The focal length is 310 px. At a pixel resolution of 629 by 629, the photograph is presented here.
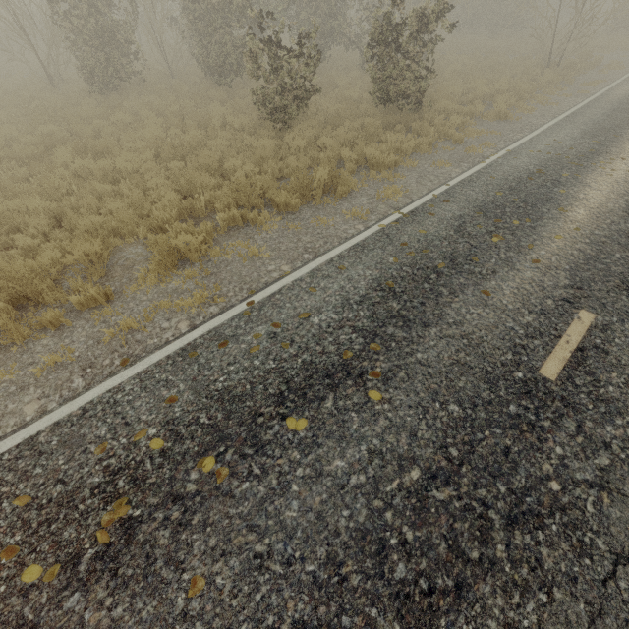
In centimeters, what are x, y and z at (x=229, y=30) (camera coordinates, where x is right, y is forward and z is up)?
(-350, 1294, 1166)

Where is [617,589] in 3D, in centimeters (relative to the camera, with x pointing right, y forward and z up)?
(231, 240, -209)

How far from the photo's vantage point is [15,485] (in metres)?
3.09

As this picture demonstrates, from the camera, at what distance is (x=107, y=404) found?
370 cm

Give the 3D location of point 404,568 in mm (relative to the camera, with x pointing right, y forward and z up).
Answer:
(715, 2502, -2021)

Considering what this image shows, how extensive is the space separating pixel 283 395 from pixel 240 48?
1649 centimetres

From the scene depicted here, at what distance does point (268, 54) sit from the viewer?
9.61 metres

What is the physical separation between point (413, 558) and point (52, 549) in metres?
3.04

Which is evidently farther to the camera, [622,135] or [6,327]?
[622,135]

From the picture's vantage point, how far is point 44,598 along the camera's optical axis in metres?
2.46

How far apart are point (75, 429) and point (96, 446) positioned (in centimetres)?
40

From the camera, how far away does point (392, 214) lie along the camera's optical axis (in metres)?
6.66

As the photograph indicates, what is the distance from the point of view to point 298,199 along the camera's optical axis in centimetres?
688

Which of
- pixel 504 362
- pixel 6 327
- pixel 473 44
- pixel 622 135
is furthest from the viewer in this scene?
pixel 473 44

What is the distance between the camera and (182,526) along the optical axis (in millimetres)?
2760

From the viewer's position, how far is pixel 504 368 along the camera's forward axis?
12.4 feet

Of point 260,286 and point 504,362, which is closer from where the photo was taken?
point 504,362

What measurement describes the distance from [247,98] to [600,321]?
15.7 metres

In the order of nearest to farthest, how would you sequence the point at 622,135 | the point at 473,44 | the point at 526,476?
the point at 526,476, the point at 622,135, the point at 473,44

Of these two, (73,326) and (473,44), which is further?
(473,44)

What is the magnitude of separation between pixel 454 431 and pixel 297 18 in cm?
2279

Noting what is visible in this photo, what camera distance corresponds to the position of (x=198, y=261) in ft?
19.3

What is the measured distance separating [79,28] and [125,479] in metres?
18.4
